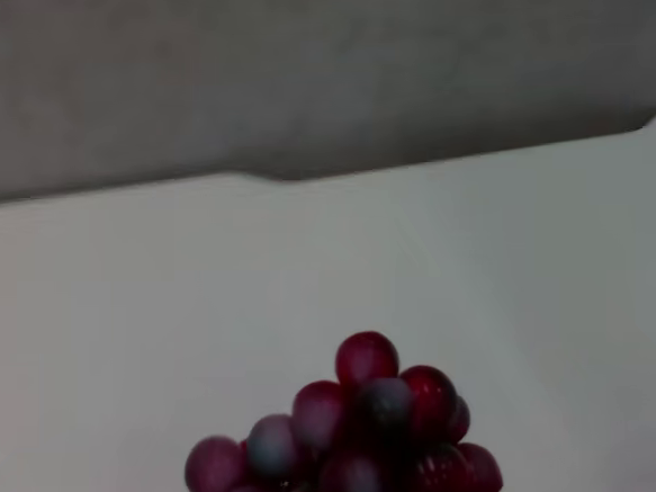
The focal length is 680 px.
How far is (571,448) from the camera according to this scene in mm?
376

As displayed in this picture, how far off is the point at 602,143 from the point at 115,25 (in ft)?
1.298

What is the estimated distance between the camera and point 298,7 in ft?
1.516

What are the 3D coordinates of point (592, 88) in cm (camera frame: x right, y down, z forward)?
(21.6, -12.9, 57.3)

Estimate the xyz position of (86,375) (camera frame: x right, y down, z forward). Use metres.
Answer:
(-0.140, 0.075, 0.395)

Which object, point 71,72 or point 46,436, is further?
point 71,72

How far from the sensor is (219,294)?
444mm

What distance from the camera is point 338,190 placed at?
20.59 inches

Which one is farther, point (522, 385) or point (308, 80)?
point (308, 80)

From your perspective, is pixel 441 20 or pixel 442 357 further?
pixel 441 20

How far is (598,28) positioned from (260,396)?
375 mm

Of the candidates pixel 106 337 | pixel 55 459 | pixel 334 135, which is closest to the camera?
pixel 55 459

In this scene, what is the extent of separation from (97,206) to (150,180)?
1.99 inches

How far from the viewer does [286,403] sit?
387 millimetres

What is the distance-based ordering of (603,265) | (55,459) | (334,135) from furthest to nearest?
1. (334,135)
2. (603,265)
3. (55,459)

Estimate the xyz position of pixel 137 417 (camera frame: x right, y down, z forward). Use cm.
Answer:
(-10.5, 9.5, 37.7)

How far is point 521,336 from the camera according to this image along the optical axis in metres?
0.430

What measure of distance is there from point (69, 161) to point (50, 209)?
1.57 inches

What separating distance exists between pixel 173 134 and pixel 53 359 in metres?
0.193

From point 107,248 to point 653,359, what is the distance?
0.358 metres

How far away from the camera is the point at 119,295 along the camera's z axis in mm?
441

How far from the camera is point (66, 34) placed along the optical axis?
17.42 inches

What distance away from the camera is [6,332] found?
0.417m
